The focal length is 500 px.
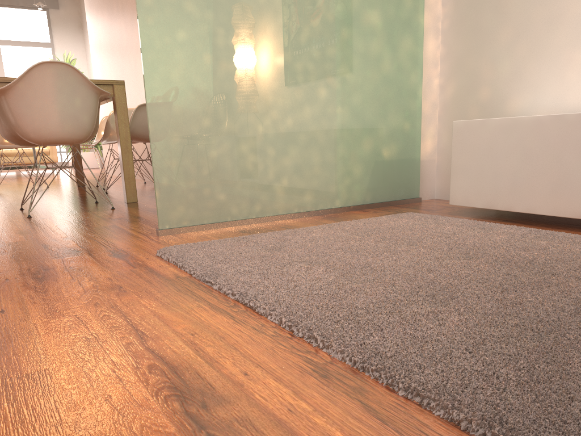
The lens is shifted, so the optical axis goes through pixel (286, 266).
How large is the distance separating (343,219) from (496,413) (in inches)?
71.8

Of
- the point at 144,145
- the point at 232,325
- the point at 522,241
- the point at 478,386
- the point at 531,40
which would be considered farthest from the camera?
the point at 144,145

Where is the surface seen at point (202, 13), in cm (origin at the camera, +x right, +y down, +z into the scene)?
(-35, -106, 210)

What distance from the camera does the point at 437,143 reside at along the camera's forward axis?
3010 mm

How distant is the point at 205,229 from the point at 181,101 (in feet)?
1.83

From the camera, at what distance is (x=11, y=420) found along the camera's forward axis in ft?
2.41

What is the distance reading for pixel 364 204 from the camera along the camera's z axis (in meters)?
2.74

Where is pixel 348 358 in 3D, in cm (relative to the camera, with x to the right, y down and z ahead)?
(11, 16, 88)

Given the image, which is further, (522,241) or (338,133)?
(338,133)

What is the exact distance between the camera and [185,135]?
2.16 meters

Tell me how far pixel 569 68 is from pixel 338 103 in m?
1.06

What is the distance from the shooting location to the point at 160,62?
80.6 inches

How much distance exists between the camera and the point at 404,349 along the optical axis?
0.88 meters

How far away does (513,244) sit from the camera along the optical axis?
5.44ft

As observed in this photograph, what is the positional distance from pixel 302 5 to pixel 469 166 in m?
1.08

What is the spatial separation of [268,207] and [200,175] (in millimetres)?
378

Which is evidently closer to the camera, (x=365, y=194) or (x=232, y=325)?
(x=232, y=325)

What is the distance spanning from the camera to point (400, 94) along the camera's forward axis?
274cm

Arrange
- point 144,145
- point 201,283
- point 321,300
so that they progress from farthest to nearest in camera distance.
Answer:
point 144,145 → point 201,283 → point 321,300

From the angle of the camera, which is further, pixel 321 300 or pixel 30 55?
pixel 30 55

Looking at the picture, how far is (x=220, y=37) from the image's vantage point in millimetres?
2159

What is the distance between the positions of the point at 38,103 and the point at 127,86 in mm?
3139

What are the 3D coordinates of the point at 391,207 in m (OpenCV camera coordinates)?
(0.58, -0.33, 2.78)
